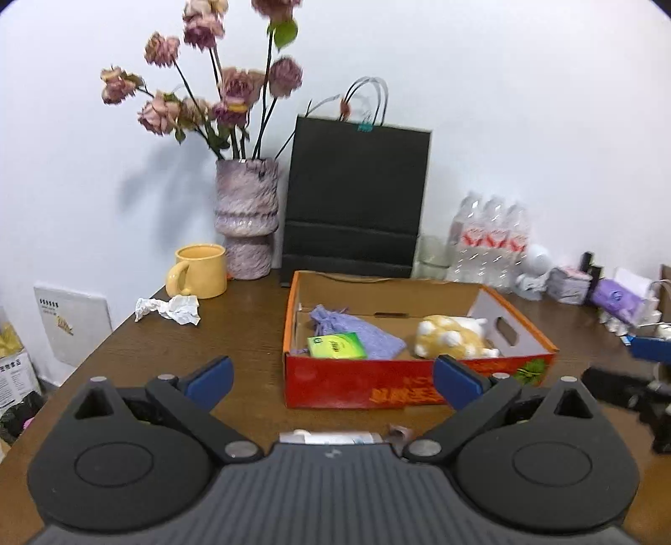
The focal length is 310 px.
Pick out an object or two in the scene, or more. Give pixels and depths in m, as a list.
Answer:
- black paper bag (357, 201): 0.566 m
- green tissue pack (336, 346): 0.387 m
- yellow mug (199, 271): 0.506 m
- yellow-and-white plush toy (453, 338): 0.355 m
- red cardboard box (415, 390): 0.310 m
- purple pouch (357, 331): 0.431 m

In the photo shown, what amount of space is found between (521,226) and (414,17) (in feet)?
1.812

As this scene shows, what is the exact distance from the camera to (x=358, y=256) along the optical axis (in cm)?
59.9

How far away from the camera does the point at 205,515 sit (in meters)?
0.038

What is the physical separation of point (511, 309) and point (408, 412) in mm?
243

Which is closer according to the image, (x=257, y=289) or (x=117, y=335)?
(x=117, y=335)

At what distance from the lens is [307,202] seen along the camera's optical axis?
56.3 cm

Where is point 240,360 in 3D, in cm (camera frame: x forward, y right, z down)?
(38.0, -11.9, 10.2)

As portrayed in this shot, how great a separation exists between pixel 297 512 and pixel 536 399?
0.252 feet

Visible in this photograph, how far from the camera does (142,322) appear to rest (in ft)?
1.399

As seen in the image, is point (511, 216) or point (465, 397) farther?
point (511, 216)

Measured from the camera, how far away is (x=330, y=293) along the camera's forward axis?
1.668ft

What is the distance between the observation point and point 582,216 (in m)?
0.666

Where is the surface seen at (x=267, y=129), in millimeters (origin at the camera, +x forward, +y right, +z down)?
(617, -145, -329)

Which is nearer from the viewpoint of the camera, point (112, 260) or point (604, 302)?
point (604, 302)

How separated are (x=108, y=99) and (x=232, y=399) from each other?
1.798 ft

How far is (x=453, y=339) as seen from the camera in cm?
35.4

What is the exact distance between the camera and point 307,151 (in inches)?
21.04
